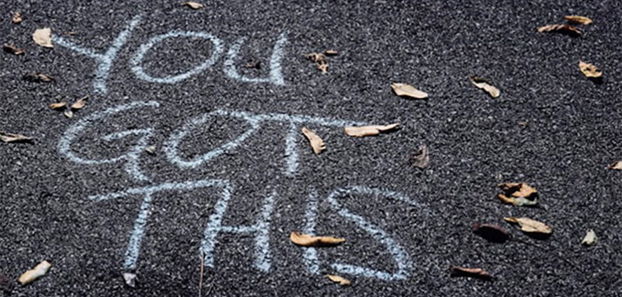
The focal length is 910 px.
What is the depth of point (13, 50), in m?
4.13
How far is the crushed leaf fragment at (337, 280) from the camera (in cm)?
313.1
